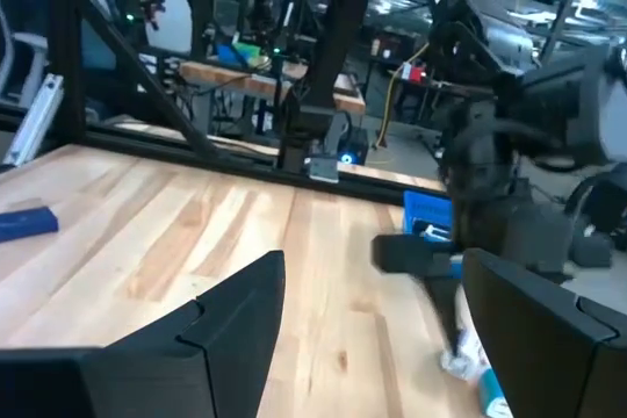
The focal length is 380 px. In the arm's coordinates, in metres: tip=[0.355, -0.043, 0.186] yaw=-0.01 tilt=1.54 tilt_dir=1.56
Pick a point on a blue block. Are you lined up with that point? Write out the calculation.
Blue block: pixel (13, 225)
Spot straight below the gripper: below the image
Error right in the image ≈ -0.323 m
Error up in the image ≈ 0.245 m
Image right, in the arm's axes = (cos(yaw), sin(yaw)) = (cos(-0.01), sin(-0.01)) = (1.000, -0.010)
Image up, in the arm's axes = (-sin(yaw), cos(yaw)) = (0.010, 1.000)
Move = error right × image right + error up × image up = -0.323 × (1.000, -0.010) + 0.245 × (0.010, 1.000) = (-0.321, 0.248) m
New position = tip + move = (0.355, -0.043) + (-0.321, 0.248) = (0.034, 0.205) m
Distance to move = √((-0.321)² + 0.248²) = 0.406 m
Lined up (within 0.02 m)? 0.406 ≥ 0.02, so no
